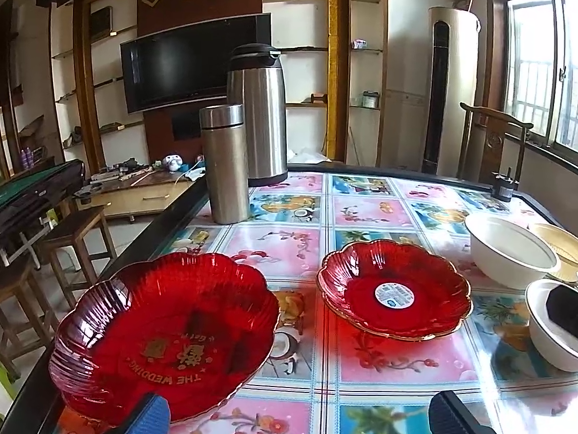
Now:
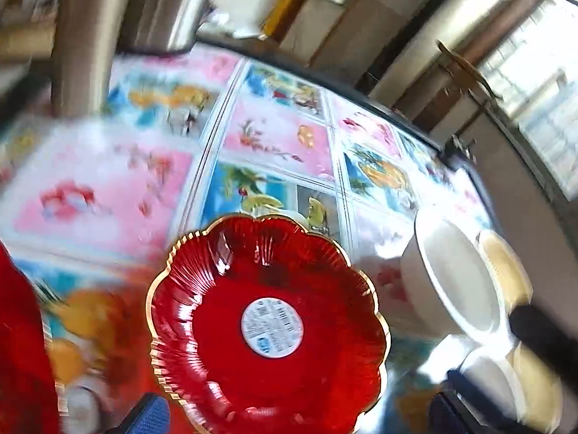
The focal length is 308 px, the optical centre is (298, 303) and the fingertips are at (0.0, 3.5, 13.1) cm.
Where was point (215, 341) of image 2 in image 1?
[361, 303]
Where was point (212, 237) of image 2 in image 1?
[346, 253]
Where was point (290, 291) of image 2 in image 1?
[400, 277]
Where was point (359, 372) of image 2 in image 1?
[454, 303]
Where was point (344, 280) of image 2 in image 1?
[430, 261]
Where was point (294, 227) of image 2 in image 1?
[393, 243]
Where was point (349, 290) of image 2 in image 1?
[435, 265]
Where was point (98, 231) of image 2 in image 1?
[274, 268]
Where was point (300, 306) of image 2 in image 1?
[408, 283]
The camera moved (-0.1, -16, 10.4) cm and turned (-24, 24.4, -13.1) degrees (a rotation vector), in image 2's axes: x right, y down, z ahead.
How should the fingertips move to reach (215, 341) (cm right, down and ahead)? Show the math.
Match in image 1: (361, 303)
Lens distortion: small
Corrected for the turn = (361, 303) rotated by (24, -24.4, 13.1) degrees = (241, 165)
Disparity in y = 165 - 341 = -176 px
Pixels from centre = 165 - 303 = -138 px
Depth = (focal length * move down - pixels from centre * move ahead) / disparity = (308 * (-16) - (-138) * 10.4) / (-176) = (-4928 - (-1435.2)) / (-176) = -3492.8 / (-176) = 19.8 cm
Right of the camera = (x - centre x) * depth / focal length = (215 - 298) * 19.8 / 308 = -5.3 cm
Down from the camera = (y - centre y) * depth / focal length = (341 - 303) * 19.8 / 308 = 2.4 cm
Offset = (right, down, depth) - fingertips = (-5.3, 2.4, 19.8) - (0.0, 3.5, 13.1) = (-5.3, -1.1, 6.7) cm
If I closed now, would that point be between the fingertips? no
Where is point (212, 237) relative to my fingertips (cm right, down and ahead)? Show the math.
Match in image 1: (346, 253)
Lens distortion: small
Corrected for the turn = (346, 253) rotated by (24, -24.4, 13.1) degrees = (238, 97)
Disparity in y = 97 - 237 = -140 px
Pixels from centre = 97 - 303 = -206 px
Depth = (focal length * move down - pixels from centre * move ahead) / disparity = (308 * (-16) - (-206) * 10.4) / (-140) = (-4928 - (-2142.4)) / (-140) = -2785.6 / (-140) = 19.9 cm
Right of the camera ~ -5.8 cm
Down from the camera ~ -4.4 cm
Offset = (right, down, depth) - fingertips = (-5.8, -4.4, 19.9) - (0.0, 3.5, 13.1) = (-5.8, -7.9, 6.8) cm
If I closed now, would that point be between the fingertips? no
